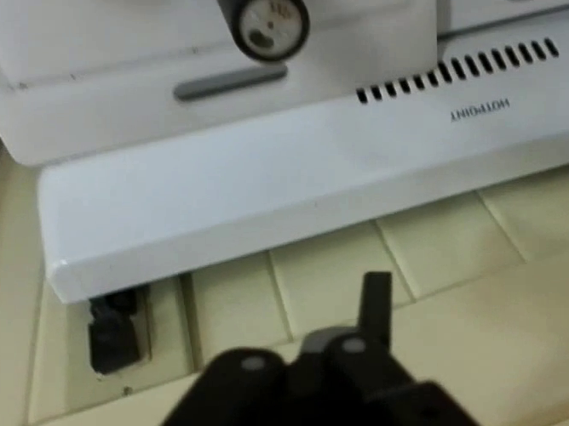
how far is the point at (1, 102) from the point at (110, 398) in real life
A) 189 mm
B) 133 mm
A)
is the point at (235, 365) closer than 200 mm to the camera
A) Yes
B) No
A)
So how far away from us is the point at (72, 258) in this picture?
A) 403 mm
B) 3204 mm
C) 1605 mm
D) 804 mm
A)
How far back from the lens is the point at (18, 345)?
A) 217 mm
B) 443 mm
B)
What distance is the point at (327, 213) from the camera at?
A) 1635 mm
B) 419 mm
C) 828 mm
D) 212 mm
B)
